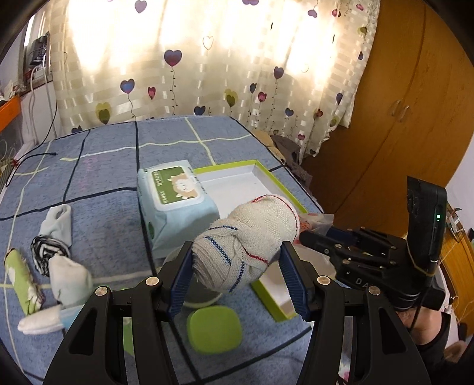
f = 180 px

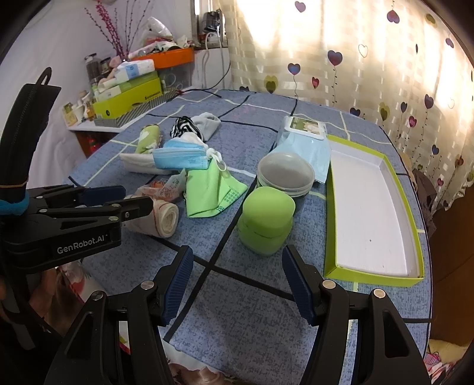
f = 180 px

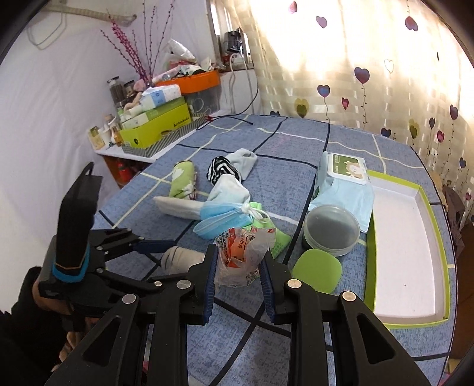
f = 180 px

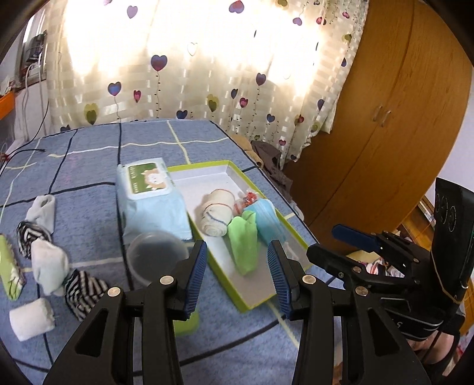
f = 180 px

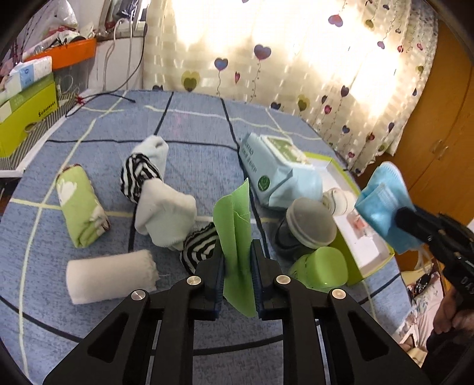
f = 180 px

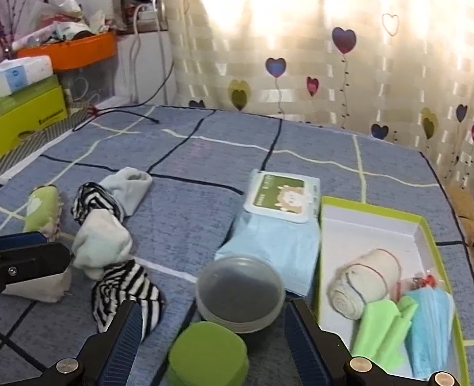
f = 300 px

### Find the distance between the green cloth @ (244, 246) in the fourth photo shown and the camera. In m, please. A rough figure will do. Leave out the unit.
0.27

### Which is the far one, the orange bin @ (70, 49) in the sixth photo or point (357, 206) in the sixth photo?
orange bin @ (70, 49) in the sixth photo

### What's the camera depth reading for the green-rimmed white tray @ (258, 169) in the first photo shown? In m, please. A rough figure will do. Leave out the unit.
0.39

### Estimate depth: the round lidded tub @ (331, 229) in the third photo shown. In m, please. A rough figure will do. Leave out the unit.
0.19

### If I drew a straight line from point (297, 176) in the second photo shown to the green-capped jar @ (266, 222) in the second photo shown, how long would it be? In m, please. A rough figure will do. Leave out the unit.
0.08

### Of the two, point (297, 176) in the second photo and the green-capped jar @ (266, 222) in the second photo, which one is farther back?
point (297, 176) in the second photo

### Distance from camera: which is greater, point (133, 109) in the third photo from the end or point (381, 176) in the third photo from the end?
point (381, 176) in the third photo from the end

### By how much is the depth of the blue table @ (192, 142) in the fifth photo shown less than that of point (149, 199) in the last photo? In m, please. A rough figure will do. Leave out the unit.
0.09

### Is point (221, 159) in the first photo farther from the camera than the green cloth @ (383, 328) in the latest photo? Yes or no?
Yes.

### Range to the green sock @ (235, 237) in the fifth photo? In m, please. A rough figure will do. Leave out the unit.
0.11

